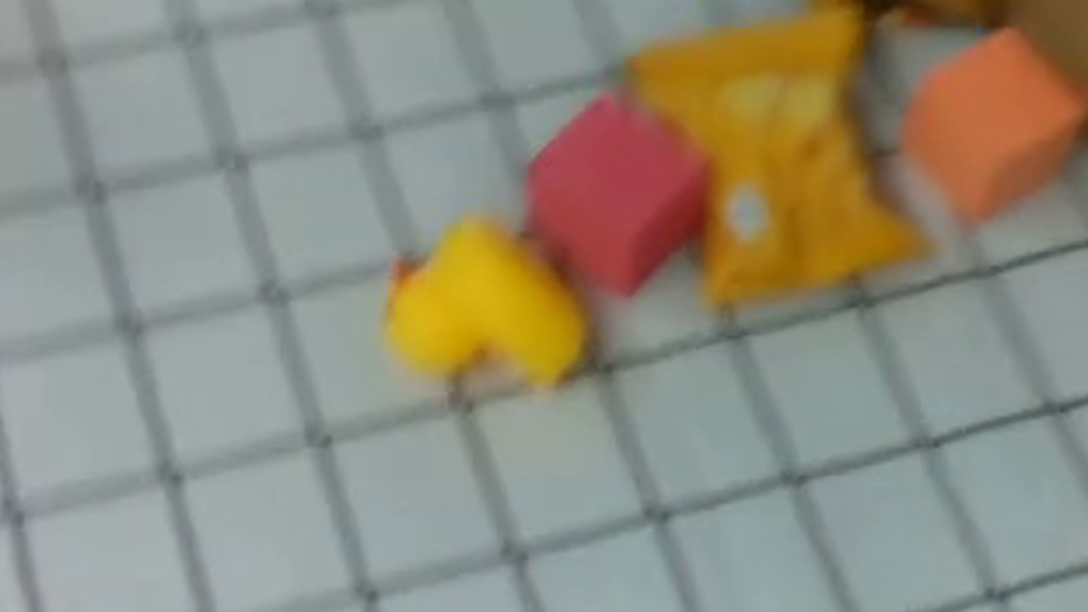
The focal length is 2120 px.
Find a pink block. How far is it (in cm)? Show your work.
Position in the image: (613, 187)
Endpoints: (558, 252), (677, 134)
Apparent size = sqrt((677 - 558)^2 + (252 - 134)^2) = 168 px
True size ≈ 4.6 cm
Depth = focal length * true size / apparent size = 2120 * 4.6 / 168 = 58.0 cm
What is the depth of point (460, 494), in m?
0.560
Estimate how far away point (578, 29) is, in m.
0.642
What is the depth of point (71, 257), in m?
0.583
